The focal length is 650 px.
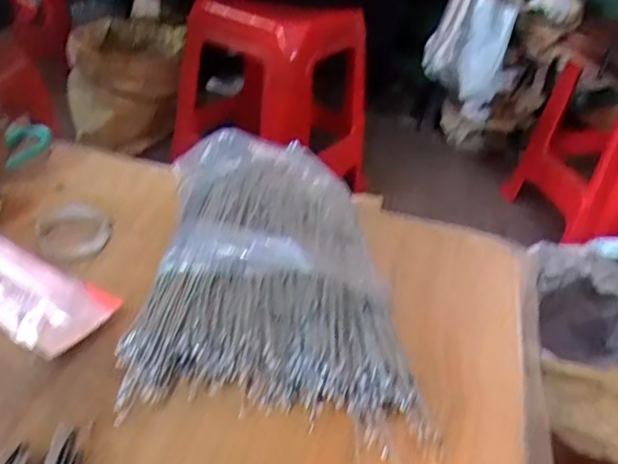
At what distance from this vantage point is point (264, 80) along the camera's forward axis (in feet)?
4.559

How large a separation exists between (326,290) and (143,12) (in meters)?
1.902

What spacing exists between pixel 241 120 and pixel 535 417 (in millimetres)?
1360

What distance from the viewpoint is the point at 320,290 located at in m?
0.369

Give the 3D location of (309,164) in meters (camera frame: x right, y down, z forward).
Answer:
(0.001, -0.051, 0.493)

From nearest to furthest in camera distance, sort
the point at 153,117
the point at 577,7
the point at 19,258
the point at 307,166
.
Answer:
1. the point at 19,258
2. the point at 307,166
3. the point at 153,117
4. the point at 577,7

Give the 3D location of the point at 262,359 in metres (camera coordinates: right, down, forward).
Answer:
(-0.024, 0.067, 0.340)

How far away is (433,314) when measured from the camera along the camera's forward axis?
0.400 m

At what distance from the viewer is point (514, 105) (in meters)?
2.039

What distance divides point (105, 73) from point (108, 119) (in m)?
0.139

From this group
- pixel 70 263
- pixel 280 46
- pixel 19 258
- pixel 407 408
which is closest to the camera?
pixel 407 408

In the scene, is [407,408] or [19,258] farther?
[19,258]

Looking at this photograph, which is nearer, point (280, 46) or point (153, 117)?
point (280, 46)

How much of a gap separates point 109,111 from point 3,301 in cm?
145.4

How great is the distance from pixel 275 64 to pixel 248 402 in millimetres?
1103

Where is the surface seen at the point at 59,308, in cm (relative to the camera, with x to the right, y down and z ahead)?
(-13.5, 4.1, 34.9)

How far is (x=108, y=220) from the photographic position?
0.442m

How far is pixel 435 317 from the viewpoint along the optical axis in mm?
398

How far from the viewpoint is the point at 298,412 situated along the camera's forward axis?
0.323 meters

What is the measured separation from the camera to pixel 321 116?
1786 mm

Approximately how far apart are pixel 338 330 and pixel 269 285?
4.8cm

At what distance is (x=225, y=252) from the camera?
371 mm

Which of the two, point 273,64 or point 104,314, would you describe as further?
point 273,64
